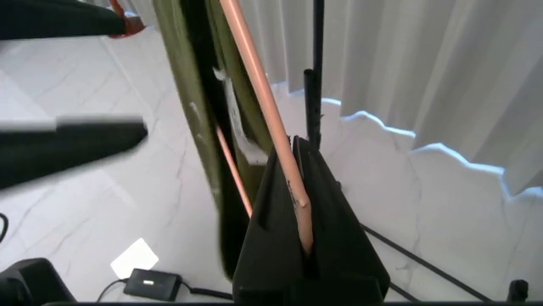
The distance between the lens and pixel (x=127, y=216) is 51.1 inches.
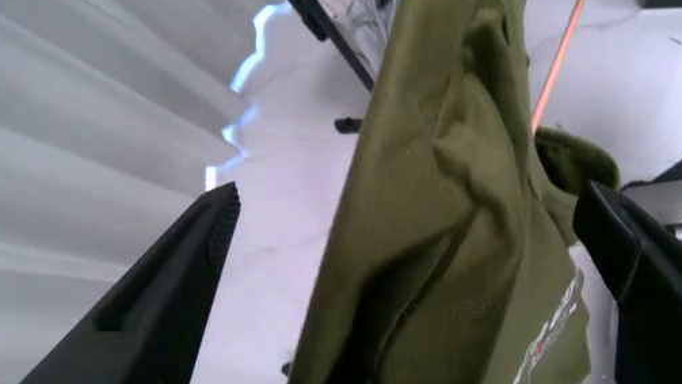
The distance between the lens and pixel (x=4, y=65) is 37.8 inches.
